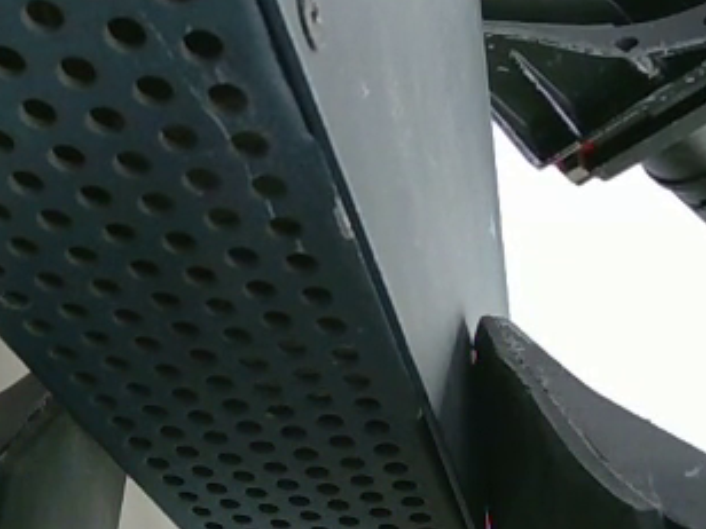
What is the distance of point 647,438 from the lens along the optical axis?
96mm

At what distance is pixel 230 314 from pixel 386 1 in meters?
0.046

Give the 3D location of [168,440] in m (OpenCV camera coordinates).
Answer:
(-0.022, 0.021, 0.108)

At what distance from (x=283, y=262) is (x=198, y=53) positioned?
0.023 meters

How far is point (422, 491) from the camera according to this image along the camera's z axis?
11.6 cm

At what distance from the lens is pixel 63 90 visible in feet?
0.220

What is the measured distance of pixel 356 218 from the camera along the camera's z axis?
0.078 metres

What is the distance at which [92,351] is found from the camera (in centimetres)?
9.4

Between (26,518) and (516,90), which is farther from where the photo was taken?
(516,90)

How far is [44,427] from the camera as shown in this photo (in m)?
0.098

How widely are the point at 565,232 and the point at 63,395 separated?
0.829 metres

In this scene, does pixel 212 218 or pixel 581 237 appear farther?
pixel 581 237

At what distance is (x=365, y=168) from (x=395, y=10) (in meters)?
0.040

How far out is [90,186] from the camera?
0.249 feet

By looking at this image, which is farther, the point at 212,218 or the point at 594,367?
the point at 594,367

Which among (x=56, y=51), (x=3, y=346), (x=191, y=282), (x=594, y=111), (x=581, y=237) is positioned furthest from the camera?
(x=581, y=237)

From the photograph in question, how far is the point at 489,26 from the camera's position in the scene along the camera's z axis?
1.200 ft

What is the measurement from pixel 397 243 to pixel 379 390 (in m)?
0.016

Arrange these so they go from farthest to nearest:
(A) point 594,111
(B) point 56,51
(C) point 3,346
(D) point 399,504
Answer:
(C) point 3,346, (A) point 594,111, (D) point 399,504, (B) point 56,51

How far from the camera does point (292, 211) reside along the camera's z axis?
0.251 feet

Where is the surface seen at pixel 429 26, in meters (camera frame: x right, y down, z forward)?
(0.013, -0.041, 0.152)

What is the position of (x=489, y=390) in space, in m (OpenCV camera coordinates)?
(0.019, 0.018, 0.129)

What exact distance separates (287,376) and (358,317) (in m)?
0.013
